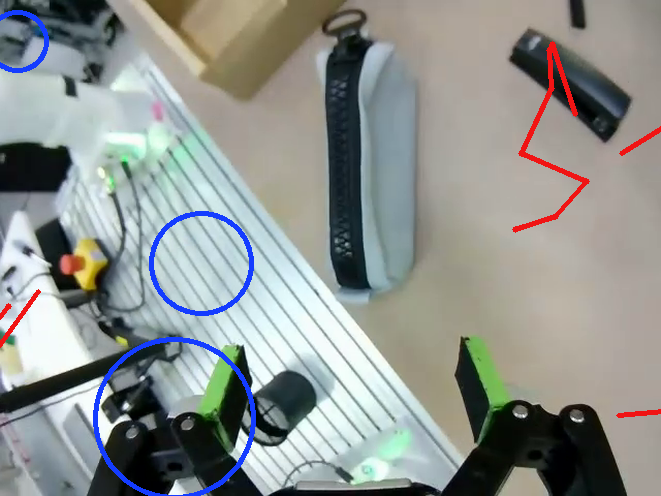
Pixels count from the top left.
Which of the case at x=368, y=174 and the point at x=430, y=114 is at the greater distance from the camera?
point at x=430, y=114
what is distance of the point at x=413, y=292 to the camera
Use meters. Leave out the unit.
0.350
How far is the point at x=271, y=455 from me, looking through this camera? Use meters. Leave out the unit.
0.589
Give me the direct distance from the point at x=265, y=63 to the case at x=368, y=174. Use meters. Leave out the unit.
0.184
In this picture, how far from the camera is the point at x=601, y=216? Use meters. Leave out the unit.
0.280
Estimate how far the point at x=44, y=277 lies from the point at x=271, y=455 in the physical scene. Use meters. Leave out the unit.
0.590
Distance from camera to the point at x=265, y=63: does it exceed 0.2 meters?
Yep
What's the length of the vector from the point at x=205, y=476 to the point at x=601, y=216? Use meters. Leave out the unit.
0.355
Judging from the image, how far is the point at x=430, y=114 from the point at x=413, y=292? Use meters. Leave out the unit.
0.169
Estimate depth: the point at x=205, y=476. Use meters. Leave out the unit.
0.078
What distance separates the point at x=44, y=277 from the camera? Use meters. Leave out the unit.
0.636
